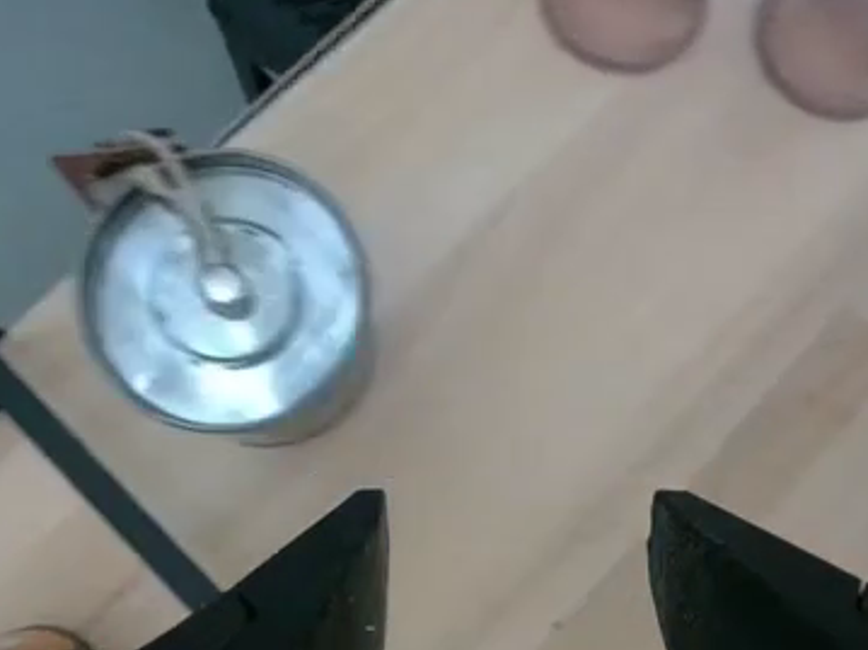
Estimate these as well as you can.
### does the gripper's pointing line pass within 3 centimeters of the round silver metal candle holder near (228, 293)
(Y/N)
N

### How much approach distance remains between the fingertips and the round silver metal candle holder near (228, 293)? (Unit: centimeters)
10.1 centimeters

